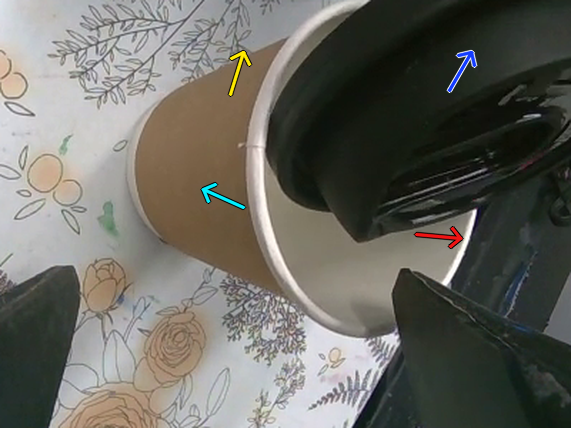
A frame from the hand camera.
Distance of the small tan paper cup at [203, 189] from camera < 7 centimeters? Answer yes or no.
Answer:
No
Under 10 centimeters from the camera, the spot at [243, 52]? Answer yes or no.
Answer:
No
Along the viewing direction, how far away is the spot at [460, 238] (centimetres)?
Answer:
Approx. 17.0 centimeters
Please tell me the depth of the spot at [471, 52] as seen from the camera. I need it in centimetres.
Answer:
Approx. 9.5 centimeters
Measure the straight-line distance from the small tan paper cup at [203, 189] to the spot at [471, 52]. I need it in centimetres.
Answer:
Approx. 7.3 centimeters
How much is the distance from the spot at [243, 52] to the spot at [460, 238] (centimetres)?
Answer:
Approx. 11.6 centimeters
